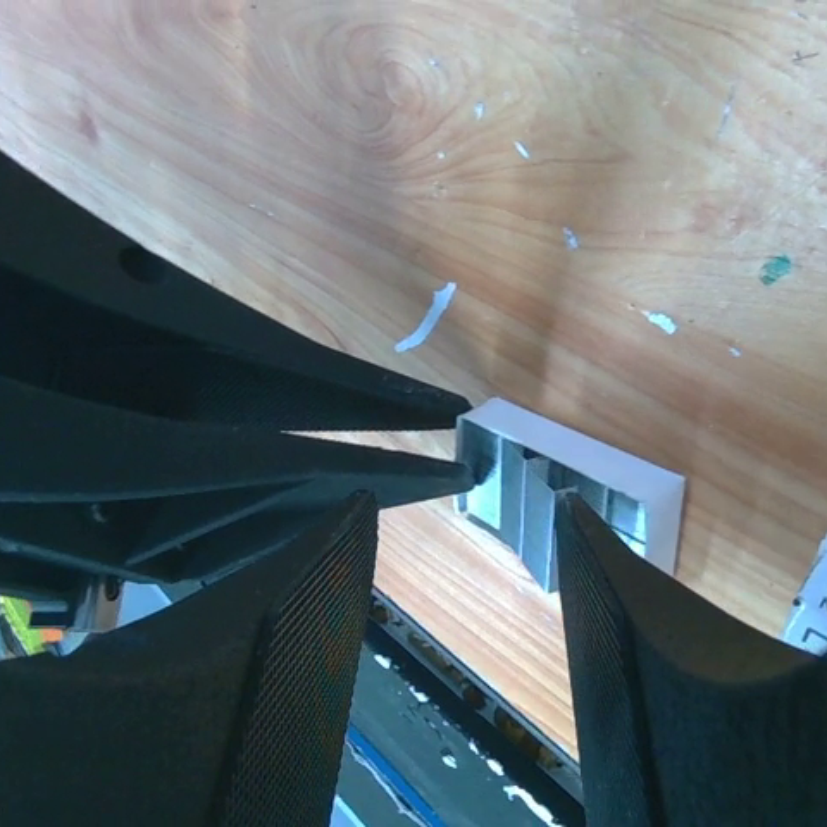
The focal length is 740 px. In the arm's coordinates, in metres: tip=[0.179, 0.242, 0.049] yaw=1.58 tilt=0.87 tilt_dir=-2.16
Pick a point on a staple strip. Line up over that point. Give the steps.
Staple strip: at (533, 503)
Where the gripper would land: (539, 467)
Gap right in the picture ≈ 0.000 m
Gap up in the picture ≈ -0.008 m
Picture right, in the arm's axes = (cos(yaw), sin(yaw)) = (cos(1.58), sin(1.58)) = (-0.009, 1.000)
Picture up, in the arm's axes = (-sin(yaw), cos(yaw)) = (-1.000, -0.009)
Move = gap right × picture right + gap up × picture up = 0.000 × (-0.009, 1.000) + (-0.008) × (-1.000, -0.009) = (0.008, 0.000) m
Goal = tip + move = (0.179, 0.242) + (0.008, 0.000) = (0.187, 0.242) m
Distance to move = √(0.008² + 0.000²) = 0.008 m
Already lined up (within 0.02 m)? 0.008 < 0.02, so yes
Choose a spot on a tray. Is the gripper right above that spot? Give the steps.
Tray: at (659, 488)
Where the gripper would land: (539, 467)
Gap right in the picture ≈ 0.026 m
Gap up in the picture ≈ 0.002 m
Picture right, in the arm's axes = (cos(yaw), sin(yaw)) = (cos(1.58), sin(1.58)) = (-0.009, 1.000)
Picture up, in the arm's axes = (-sin(yaw), cos(yaw)) = (-1.000, -0.009)
Move = gap right × picture right + gap up × picture up = 0.026 × (-0.009, 1.000) + 0.002 × (-1.000, -0.009) = (-0.002, 0.026) m
Goal = tip + move = (0.179, 0.242) + (-0.002, 0.026) = (0.177, 0.268) m
Distance to move = √((-0.002)² + 0.026²) = 0.026 m
Lined up (within 0.02 m)? 0.026 ≥ 0.02, so no
